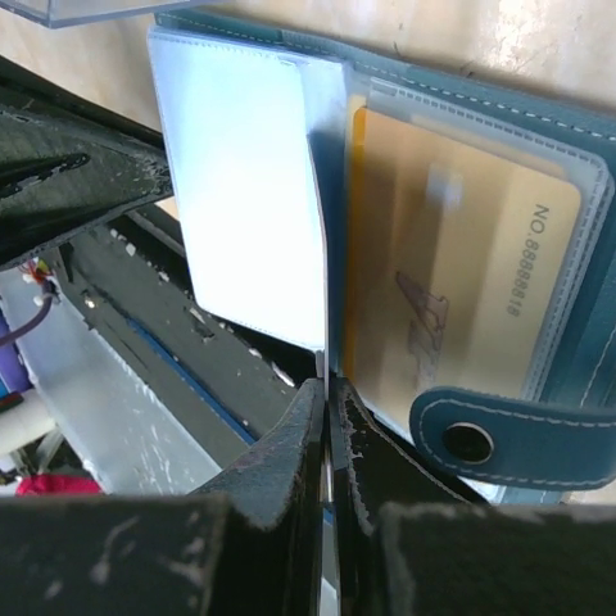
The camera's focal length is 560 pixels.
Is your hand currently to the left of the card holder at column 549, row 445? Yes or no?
yes

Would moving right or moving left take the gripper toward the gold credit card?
right

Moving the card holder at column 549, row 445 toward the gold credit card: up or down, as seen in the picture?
up

